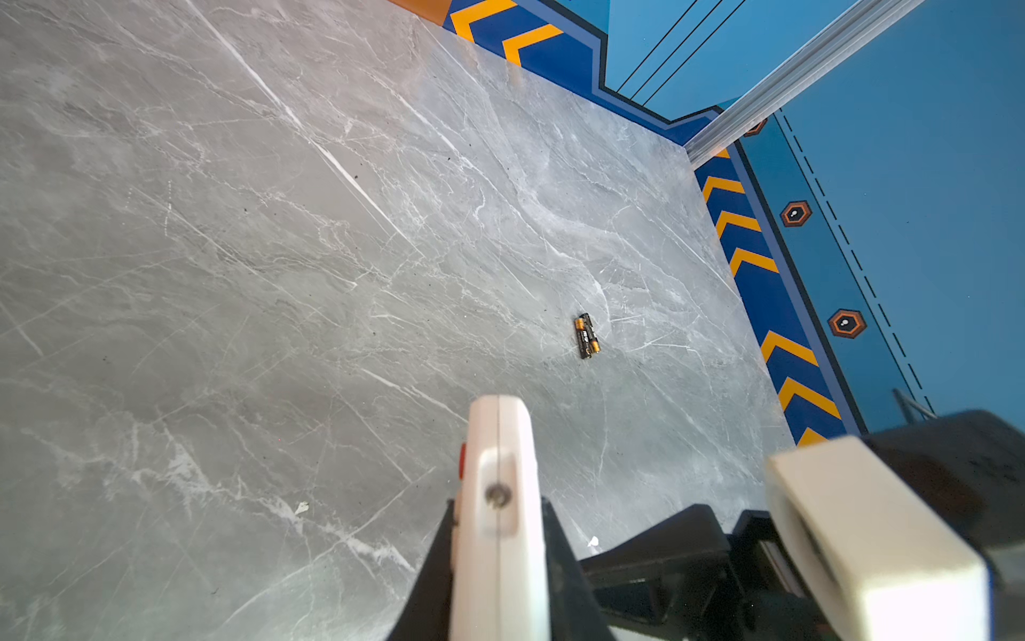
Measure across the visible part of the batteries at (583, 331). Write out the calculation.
Physical size ≈ 4.5 cm
Edge pixels: (579, 315), (591, 356)
Size in the image = sqrt((591 - 579)^2 + (356 - 315)^2) = 43 px
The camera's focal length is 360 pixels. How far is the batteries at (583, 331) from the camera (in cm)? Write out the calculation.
Depth = focal length * physical size / size in the image = 360 * 4.5 / 43 = 37.7 cm
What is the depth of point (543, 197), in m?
0.46
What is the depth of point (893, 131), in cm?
54.9
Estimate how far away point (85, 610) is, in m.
0.17
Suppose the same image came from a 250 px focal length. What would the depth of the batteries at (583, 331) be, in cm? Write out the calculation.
Depth = focal length * physical size / size in the image = 250 * 4.5 / 43 = 26.2 cm
